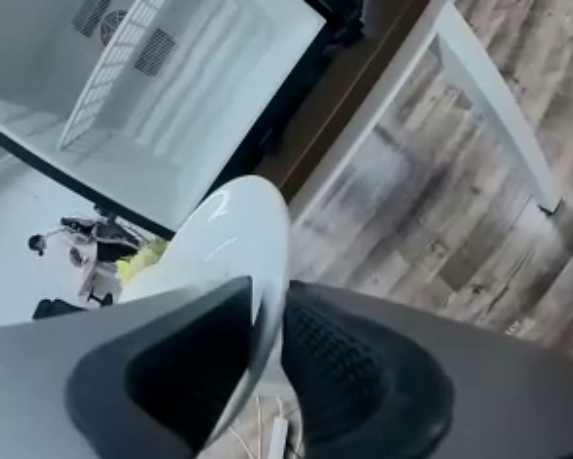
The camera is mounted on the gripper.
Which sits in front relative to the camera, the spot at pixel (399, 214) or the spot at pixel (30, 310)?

The spot at pixel (399, 214)

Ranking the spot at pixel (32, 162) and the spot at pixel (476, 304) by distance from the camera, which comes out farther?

The spot at pixel (476, 304)

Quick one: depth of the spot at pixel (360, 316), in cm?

9.0 centimetres

